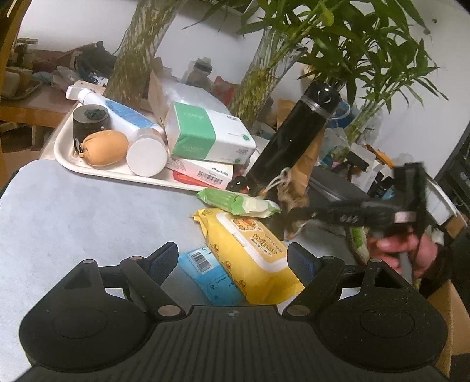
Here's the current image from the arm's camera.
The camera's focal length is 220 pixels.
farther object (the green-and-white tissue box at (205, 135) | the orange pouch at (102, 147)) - The green-and-white tissue box
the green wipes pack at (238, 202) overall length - 11 centimetres
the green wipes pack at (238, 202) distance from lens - 24 centimetres
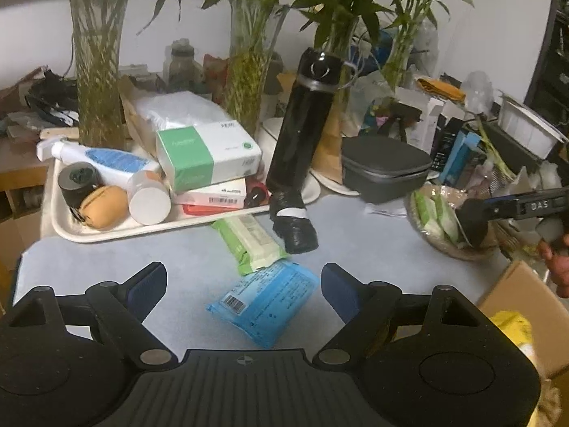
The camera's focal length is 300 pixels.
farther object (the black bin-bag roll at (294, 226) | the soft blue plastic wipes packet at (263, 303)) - The black bin-bag roll
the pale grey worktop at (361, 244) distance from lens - 44 centimetres
